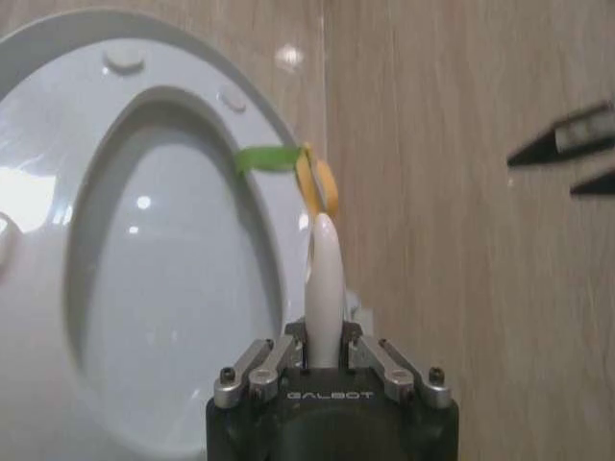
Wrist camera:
[request] Of the spot at x=149, y=161 and the spot at x=382, y=61, which one is farther from the camera?
(A) the spot at x=149, y=161 (B) the spot at x=382, y=61
[reply] B
[request] How distant is the spot at x=149, y=161 from the spot at x=51, y=355?
(A) 906 millimetres (B) 431 millimetres (C) 97 millimetres (D) 205 millimetres
[reply] D
[request] Which of these two is further from the camera: the spot at x=142, y=286, the spot at x=416, y=267?
(A) the spot at x=142, y=286 (B) the spot at x=416, y=267
[reply] B
[request] Give the 3D distance separating the spot at x=416, y=267 and the spot at x=382, y=278.
(A) 64 millimetres (B) 94 millimetres (C) 43 millimetres (D) 139 millimetres
[reply] B
[request] quick q: the spot at x=51, y=355 under 300 millimetres from the cam?
(A) Yes (B) No
[reply] A
